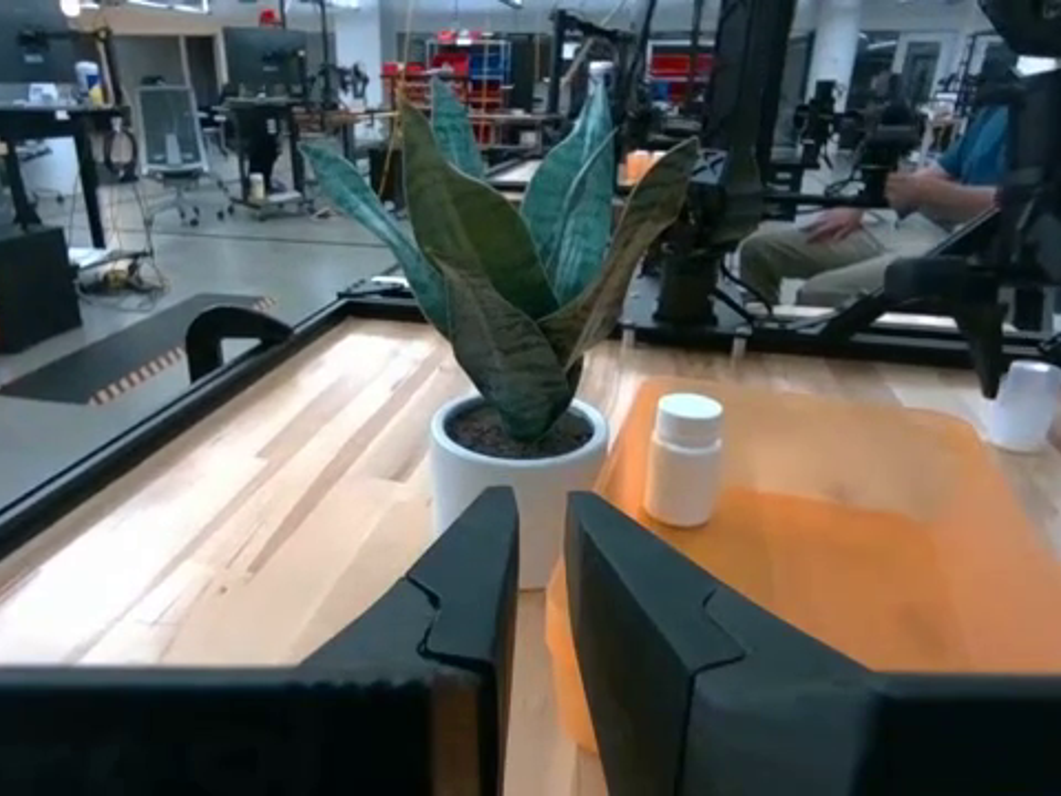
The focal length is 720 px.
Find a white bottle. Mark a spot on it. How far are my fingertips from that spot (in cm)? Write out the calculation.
Where the fingertips would meet: pixel (549, 529), depth ≈ 11.0 cm
White bottle: pixel (686, 445), depth ≈ 40.1 cm
Ahead = object depth - fingertip depth = 40.1 - 11.0 = 29.1 cm
Right of the fingertips ≈ 10.4 cm
Down from the fingertips ≈ 0.4 cm
Distance = √(ahead² + right² + down²) = √(29.1² + 10.4² + 0.4²) = 30.9 cm
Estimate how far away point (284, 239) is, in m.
4.22
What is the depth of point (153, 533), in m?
0.40
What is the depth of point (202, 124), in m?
4.46
